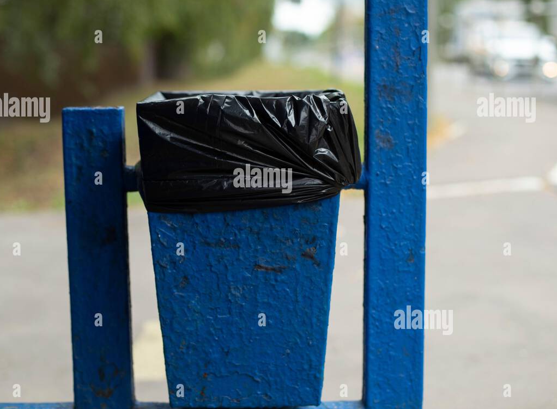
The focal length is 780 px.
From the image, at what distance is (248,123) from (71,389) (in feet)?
7.26

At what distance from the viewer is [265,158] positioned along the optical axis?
257cm

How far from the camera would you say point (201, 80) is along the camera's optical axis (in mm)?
26966

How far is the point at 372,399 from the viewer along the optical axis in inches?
114

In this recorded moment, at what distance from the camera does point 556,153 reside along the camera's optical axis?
1085 cm

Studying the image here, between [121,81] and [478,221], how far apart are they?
16463 mm

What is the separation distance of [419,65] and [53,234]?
5.95m

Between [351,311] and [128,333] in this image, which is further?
[351,311]

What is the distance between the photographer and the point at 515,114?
50.5 feet

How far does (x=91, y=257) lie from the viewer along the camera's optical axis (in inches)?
114

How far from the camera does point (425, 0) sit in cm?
273

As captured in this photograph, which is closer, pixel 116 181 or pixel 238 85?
pixel 116 181

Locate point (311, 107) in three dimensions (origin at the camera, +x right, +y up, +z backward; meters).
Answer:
(0.11, 0.32, -2.58)

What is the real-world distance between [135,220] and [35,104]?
8.73 m

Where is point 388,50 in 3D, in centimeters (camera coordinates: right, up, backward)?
(39, 54, -276)

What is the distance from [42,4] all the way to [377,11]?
381 inches

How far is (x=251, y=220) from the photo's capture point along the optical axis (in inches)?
103

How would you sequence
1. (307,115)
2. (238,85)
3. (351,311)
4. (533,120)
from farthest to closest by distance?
(238,85) → (533,120) → (351,311) → (307,115)

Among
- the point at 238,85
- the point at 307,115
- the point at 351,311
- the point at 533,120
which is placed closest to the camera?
the point at 307,115

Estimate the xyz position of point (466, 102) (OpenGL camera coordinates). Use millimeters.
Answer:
(4582, 2501, -19174)

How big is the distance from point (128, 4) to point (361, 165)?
36.9 ft

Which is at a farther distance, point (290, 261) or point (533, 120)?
point (533, 120)

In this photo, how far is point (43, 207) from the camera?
991 cm
